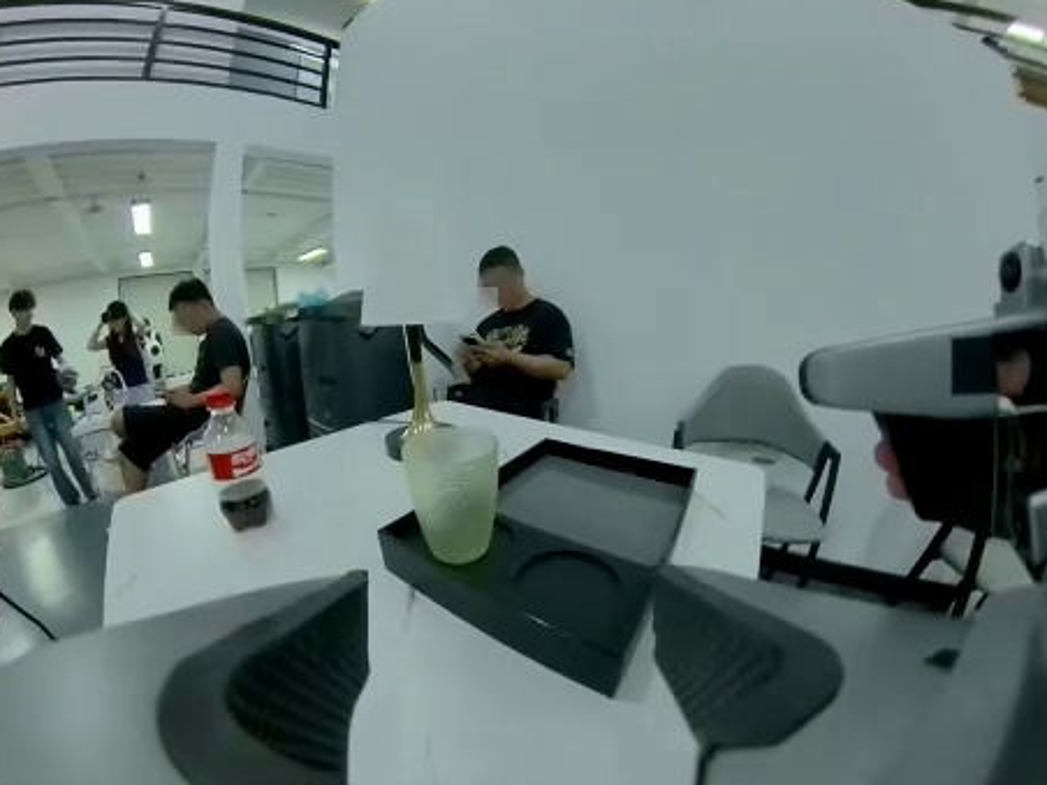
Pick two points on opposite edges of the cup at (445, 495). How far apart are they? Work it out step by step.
Real span ≈ 6.6 cm
Edge pixels: (411, 495), (494, 495)
Span in pixels = 494 - 411 = 83 px
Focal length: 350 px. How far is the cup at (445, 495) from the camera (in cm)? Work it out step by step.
Depth = focal length * real span / span in pixels = 350 * 6.6 / 83 = 27.8 cm
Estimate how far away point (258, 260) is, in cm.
554.1
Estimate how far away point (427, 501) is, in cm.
26.6
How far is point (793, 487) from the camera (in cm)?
104.3
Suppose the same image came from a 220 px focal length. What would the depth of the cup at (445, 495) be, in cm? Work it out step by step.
Depth = focal length * real span / span in pixels = 220 * 6.6 / 83 = 17.5 cm
